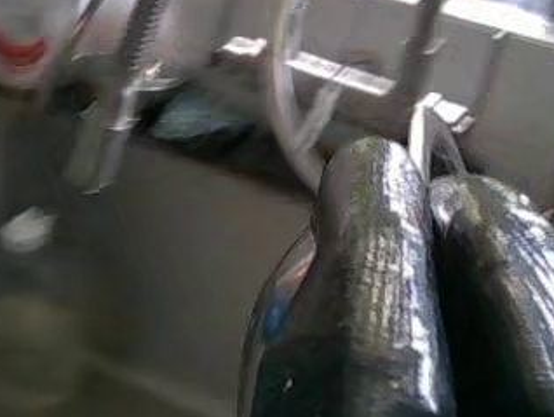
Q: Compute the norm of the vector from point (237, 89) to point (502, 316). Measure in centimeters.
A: approximately 46.9 centimeters
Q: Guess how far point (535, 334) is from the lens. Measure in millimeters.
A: approximately 60 millimeters
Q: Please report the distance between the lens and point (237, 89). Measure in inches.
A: approximately 20.4 inches
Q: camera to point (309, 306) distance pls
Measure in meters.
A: approximately 0.063 meters
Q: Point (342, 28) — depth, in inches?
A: approximately 19.0 inches
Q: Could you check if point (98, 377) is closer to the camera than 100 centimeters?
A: yes
